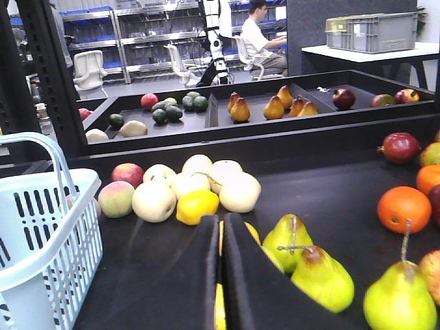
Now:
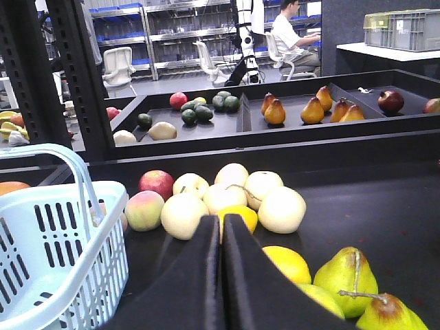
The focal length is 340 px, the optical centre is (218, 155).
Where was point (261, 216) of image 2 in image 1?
[222, 198]
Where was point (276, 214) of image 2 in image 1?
[234, 196]
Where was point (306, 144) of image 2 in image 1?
[264, 136]
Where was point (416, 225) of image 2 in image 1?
[354, 200]
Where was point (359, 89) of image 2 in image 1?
[319, 88]
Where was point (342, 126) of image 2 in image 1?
[297, 120]
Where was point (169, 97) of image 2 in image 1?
[140, 98]
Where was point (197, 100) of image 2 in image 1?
[168, 101]
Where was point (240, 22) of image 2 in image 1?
[208, 26]
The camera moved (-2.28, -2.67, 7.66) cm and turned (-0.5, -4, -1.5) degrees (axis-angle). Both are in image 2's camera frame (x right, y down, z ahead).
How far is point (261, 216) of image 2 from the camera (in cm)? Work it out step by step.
In image 1: (222, 198)
Lens distortion: small
With the camera's turn undone = (222, 198) rotated by (0.5, 4, 1.5) degrees = (245, 196)
Disparity in y = 196 - 216 = -20 px
Pixels from centre = 196 - 155 = 41 px
Depth = (focal length × move down - pixels from centre × move ahead) / disparity = (340 × (-2.67) - 41 × 7.66) / (-20) = (-907.8 - 314.06) / (-20) = -1221.86 / (-20) = 61.1 cm
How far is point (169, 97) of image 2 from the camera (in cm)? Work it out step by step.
In image 1: (140, 98)
Lens distortion: small
With the camera's turn undone = (140, 98) rotated by (0.5, 4, 1.5) degrees = (166, 94)
Disparity in x = 166 - 169 = -3 px, too small to triangulate
Depth by eye ≈ 161.3 cm
